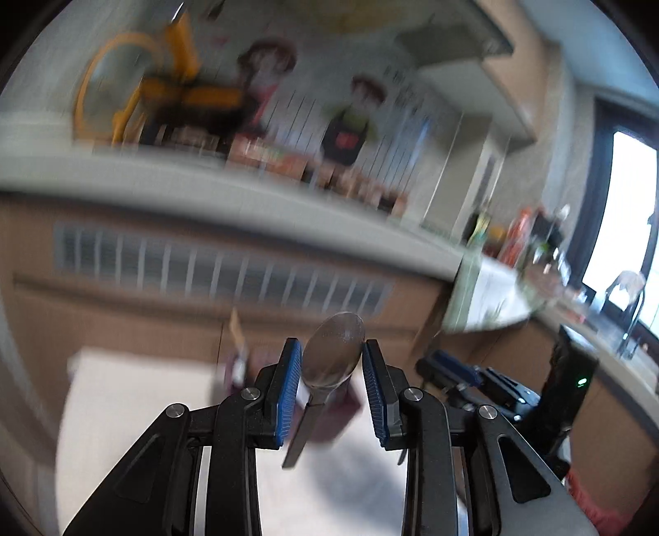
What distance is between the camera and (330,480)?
0.285 meters

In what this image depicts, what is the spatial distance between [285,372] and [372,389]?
0.111 ft

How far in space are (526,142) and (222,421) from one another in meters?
1.440

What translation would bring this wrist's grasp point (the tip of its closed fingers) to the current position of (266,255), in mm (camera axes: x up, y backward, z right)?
(68, -219, -90)

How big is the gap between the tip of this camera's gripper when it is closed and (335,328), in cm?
0.9

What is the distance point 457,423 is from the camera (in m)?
0.065

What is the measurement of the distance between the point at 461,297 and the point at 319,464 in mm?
441

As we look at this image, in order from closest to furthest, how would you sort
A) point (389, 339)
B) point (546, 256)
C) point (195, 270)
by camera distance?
point (195, 270)
point (389, 339)
point (546, 256)

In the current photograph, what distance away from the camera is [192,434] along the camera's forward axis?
0.059m

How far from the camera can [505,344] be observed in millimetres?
703

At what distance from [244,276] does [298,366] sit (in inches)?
10.32

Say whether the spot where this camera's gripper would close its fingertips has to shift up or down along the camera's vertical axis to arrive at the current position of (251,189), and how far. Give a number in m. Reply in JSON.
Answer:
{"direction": "up", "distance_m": 0.139}

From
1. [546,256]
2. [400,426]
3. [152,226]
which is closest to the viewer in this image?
[400,426]

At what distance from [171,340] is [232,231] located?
0.687 feet

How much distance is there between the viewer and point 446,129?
97.9 cm

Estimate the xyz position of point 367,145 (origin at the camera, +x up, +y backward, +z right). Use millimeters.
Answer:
(524, -893, 146)

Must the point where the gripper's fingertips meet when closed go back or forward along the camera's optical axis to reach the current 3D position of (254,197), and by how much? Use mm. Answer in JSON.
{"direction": "forward", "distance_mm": 151}

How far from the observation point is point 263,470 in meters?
0.267

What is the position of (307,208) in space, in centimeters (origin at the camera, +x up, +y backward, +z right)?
(8.9, -31.6, -3.0)

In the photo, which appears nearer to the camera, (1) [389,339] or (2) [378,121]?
(1) [389,339]

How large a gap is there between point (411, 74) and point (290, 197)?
995mm

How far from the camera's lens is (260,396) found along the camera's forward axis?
77mm

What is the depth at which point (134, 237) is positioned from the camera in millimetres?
256

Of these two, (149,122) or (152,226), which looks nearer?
(152,226)

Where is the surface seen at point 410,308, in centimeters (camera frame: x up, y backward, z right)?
(-6.6, -53.2, 17.5)

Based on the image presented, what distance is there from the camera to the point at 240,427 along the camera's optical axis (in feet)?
0.200

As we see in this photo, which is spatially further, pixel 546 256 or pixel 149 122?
pixel 546 256
